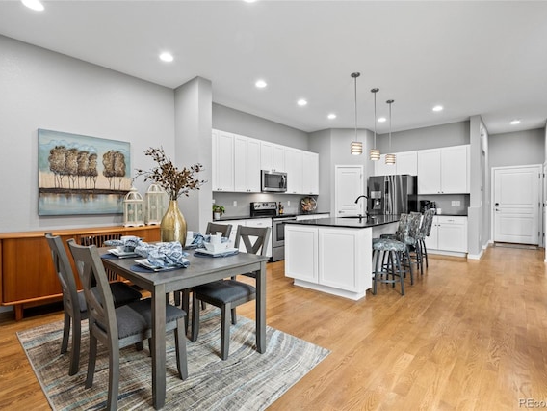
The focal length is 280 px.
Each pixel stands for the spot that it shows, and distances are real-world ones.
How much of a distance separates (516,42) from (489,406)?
3.64m

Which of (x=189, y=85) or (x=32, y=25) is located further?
(x=189, y=85)

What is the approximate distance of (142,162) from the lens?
404 centimetres

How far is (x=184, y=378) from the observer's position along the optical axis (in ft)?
6.07

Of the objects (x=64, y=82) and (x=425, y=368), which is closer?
(x=425, y=368)

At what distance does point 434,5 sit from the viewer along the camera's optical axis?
2562 mm

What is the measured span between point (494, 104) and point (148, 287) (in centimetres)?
636

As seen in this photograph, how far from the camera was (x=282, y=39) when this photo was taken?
3096 millimetres

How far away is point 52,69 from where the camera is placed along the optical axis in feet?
10.8

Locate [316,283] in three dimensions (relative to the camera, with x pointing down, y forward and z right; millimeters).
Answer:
(1011, 3691, 558)

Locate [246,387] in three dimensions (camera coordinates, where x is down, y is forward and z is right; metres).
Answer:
(1.16, 1.81, -0.18)

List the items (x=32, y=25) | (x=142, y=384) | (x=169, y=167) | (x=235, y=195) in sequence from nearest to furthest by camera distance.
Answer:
(x=142, y=384), (x=169, y=167), (x=32, y=25), (x=235, y=195)

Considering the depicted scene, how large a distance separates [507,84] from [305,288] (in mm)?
4305

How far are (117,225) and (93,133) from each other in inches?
47.8

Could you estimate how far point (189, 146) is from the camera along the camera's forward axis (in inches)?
164

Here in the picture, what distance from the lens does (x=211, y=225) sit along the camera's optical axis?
3.10m

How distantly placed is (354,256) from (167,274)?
2247 millimetres

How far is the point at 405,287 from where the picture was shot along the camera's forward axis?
12.7 ft

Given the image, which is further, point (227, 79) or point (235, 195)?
point (235, 195)

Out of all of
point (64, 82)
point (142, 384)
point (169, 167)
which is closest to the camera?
point (142, 384)

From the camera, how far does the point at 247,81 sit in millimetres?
4210

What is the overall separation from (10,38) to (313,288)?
4514 millimetres

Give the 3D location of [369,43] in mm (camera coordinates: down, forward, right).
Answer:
(-1816, 3190, 1078)
